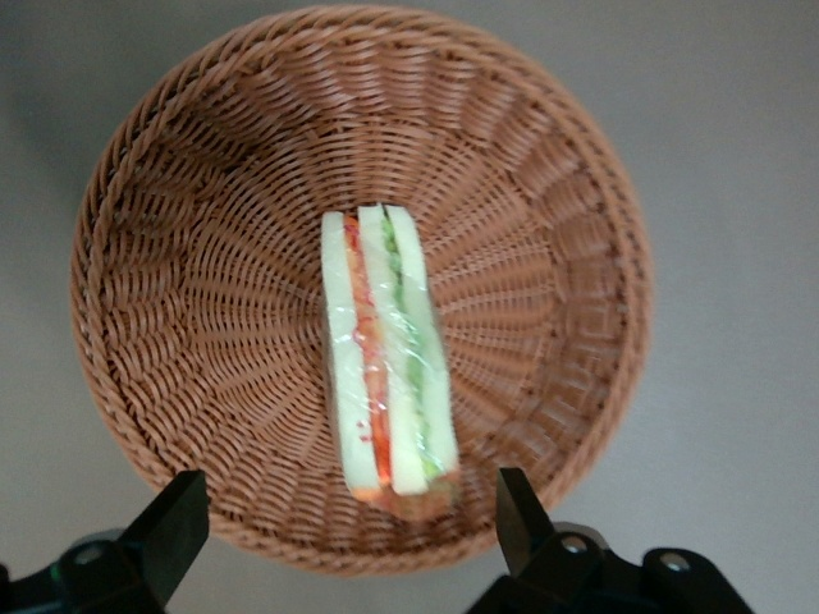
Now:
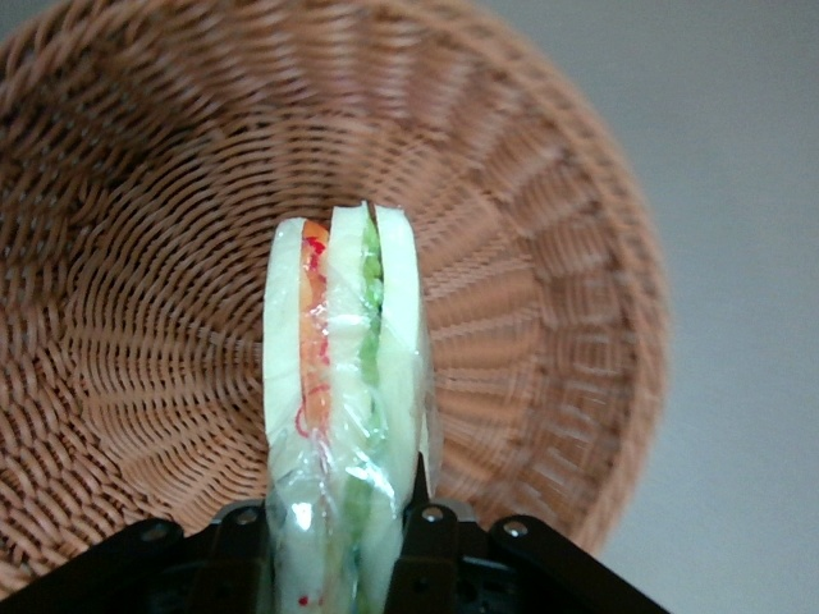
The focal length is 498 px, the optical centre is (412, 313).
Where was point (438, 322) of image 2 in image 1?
[473, 291]
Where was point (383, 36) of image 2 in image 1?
[448, 70]
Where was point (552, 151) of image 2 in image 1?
[571, 163]
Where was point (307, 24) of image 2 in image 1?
[392, 59]
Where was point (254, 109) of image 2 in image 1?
[341, 116]
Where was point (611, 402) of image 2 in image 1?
[604, 359]
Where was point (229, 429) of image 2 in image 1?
[306, 364]
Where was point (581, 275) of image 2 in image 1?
[588, 259]
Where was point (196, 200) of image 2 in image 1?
[292, 185]
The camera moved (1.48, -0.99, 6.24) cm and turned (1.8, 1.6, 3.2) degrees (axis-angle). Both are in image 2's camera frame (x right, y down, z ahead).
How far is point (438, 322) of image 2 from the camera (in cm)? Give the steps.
Match in image 1: (473, 291)
Lens distortion: small
With the camera's turn undone = (473, 291) rotated by (-1.8, -1.6, -3.2) degrees = (458, 304)
Shift in x = 458 − 438 = 20 px
Pixels from centre = 458 − 412 = 46 px
Depth = (focal length × move right − pixels from centre × move ahead) ÷ shift = (498 × 1.48 − 46 × 6.24) ÷ 20 = (737.04 − 287.04) ÷ 20 = 450 ÷ 20 = 22.5 cm
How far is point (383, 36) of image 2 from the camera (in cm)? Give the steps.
Match in image 1: (448, 70)
Lens distortion: small
With the camera's turn undone = (448, 70) rotated by (-1.8, -1.6, -3.2) degrees = (421, 88)
Shift in y = 88 − 36 = 52 px
Pixels from centre = 88 − 313 = -225 px
Depth = (focal length × move down − pixels from centre × move ahead) ÷ shift = (498 × (-0.99) − (-225) × 6.24) ÷ 52 = (-493.02 − (-1404)) ÷ 52 = 910.98 ÷ 52 = 17.5 cm
